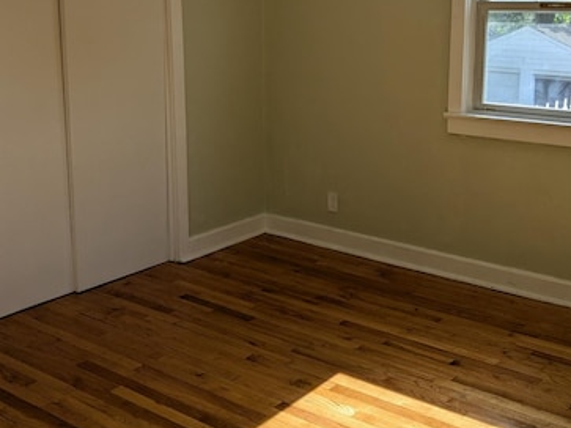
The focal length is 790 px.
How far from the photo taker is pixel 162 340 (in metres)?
3.73

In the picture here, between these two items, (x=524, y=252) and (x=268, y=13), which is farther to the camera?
(x=268, y=13)

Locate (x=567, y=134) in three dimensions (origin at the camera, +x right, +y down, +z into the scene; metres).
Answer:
(1.40, -0.39, 3.86)

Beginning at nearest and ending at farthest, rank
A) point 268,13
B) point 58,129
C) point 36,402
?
point 36,402
point 58,129
point 268,13

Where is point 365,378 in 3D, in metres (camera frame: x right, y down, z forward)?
(0.34, 0.69, 3.36)

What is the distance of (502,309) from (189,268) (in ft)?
5.83

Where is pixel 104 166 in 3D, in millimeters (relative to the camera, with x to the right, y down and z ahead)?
(-959, -257, 4271)

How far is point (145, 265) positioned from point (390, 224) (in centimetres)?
144

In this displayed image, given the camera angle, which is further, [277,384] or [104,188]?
[104,188]

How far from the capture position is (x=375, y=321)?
3906 millimetres

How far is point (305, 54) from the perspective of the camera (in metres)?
4.80

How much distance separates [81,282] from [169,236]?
2.05 feet

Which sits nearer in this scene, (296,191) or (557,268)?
(557,268)

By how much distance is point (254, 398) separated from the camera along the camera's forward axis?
3.22 m

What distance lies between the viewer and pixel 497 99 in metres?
4.16

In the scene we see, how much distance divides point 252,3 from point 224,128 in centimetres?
79

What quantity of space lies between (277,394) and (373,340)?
645 millimetres

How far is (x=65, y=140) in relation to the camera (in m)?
4.08

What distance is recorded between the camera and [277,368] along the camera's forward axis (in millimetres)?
3465

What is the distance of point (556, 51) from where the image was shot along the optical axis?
3892 mm

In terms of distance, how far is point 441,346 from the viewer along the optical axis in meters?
3.62

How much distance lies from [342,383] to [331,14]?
7.45 feet

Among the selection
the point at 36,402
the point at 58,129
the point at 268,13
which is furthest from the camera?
the point at 268,13
